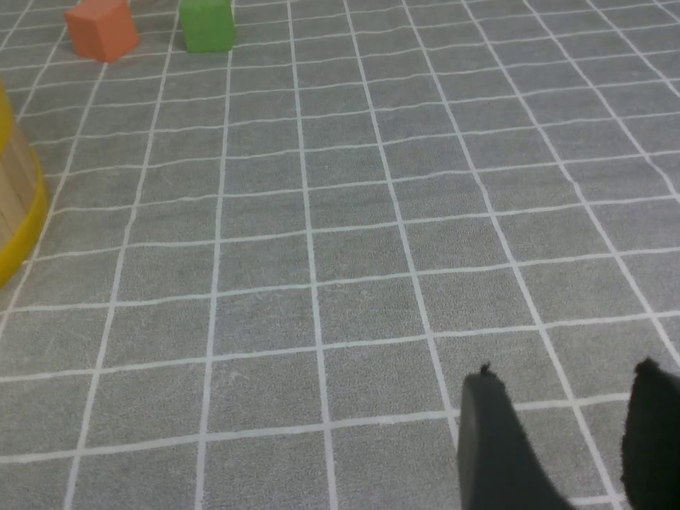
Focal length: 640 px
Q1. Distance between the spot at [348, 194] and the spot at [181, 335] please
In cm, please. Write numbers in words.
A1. thirteen centimetres

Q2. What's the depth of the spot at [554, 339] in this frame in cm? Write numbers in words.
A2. twenty-eight centimetres

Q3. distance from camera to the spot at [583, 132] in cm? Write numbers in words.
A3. forty centimetres

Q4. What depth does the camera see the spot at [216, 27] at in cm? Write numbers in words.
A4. forty-nine centimetres

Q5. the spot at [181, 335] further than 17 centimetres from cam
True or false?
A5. true

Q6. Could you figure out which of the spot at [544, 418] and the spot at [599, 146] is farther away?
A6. the spot at [599, 146]

